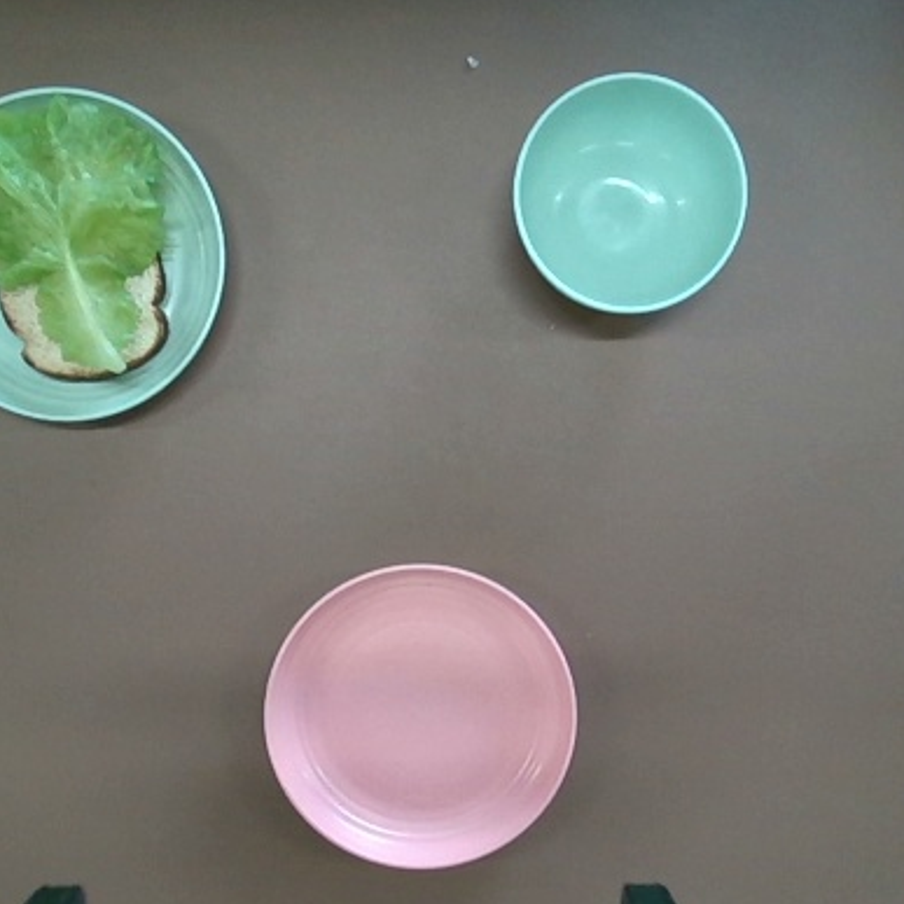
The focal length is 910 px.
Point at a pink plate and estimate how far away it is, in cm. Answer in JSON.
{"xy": [419, 692], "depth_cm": 59.6}
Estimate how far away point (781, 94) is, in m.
0.560
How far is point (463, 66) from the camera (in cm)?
56.0
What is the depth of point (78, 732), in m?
0.603
